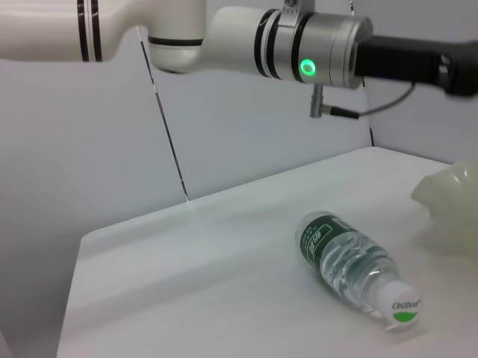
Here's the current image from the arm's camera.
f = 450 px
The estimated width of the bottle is 6.1 cm.
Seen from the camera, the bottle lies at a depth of 39.6 cm.
